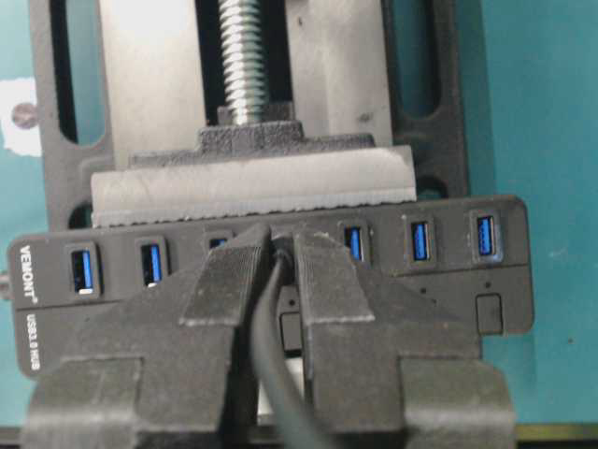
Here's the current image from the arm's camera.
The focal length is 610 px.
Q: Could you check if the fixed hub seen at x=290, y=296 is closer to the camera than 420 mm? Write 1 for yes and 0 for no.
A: 1
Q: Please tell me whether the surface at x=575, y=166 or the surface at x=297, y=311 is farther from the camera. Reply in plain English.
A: My answer is the surface at x=575, y=166.
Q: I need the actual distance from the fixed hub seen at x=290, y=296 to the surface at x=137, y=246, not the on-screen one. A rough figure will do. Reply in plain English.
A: Somewhere around 50 mm.
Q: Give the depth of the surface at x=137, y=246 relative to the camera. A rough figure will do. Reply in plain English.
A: That's 186 mm.
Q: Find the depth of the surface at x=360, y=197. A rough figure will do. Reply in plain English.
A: 191 mm.
